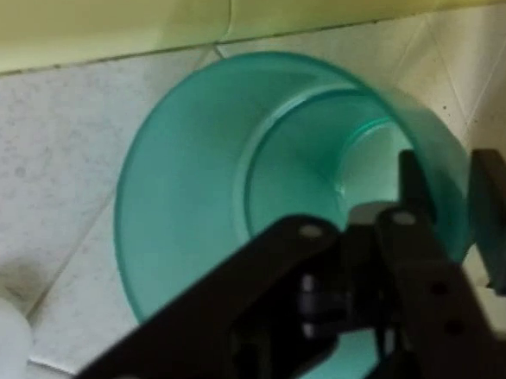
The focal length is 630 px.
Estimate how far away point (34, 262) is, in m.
0.170
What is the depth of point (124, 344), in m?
0.091
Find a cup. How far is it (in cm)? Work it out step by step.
Position in the image: (177, 183)
Opposite edges: (116, 202), (454, 138)
Span in the image = √((454 - 116)² + (202 - 138)²) = 344 px
Actual span ≈ 10.2 cm
Depth = focal length × actual span / span in the image = 630 × 10.2 / 344 = 18.7 cm
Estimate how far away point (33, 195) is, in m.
0.164
